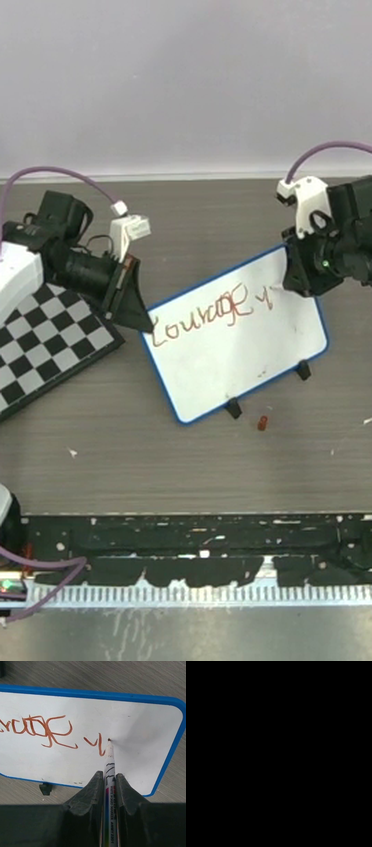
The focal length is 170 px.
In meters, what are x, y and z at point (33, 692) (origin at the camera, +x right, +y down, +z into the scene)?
(-0.054, -0.055, 0.159)

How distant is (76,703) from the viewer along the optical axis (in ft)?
0.515

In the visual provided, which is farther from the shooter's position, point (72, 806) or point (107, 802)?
point (107, 802)

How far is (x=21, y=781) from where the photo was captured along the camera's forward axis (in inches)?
14.88

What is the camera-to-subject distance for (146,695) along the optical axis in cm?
13.6

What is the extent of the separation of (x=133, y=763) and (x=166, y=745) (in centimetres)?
5.3

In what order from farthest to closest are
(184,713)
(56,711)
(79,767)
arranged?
(79,767) → (56,711) → (184,713)

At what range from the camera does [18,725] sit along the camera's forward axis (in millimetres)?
206

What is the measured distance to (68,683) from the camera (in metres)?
0.332

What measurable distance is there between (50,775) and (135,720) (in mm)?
199

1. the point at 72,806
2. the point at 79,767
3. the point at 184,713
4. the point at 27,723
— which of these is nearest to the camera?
the point at 72,806

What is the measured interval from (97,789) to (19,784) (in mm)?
323

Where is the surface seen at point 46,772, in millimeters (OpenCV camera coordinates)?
(-77, 31, 296)

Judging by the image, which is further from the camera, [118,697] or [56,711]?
[56,711]

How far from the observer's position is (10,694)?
0.555 feet

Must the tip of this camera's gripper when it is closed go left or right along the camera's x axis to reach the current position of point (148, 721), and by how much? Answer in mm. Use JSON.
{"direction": "right", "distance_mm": 36}

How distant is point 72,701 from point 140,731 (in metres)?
0.070

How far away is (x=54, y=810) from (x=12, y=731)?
20.9cm

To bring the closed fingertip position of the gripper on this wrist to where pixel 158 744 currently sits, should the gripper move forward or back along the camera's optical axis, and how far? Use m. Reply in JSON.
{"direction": "forward", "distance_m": 0.021}

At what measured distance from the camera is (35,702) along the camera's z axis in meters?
0.169

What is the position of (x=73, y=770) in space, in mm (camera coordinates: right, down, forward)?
(-30, 25, 267)

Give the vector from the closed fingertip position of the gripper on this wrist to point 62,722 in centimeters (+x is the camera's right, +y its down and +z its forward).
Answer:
(-4.6, -5.3, 3.5)

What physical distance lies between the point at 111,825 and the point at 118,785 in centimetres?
2.5

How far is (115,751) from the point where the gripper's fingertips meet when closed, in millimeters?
58

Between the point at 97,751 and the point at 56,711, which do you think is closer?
the point at 56,711

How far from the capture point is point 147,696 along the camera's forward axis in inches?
5.32

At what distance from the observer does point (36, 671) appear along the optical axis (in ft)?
1.125
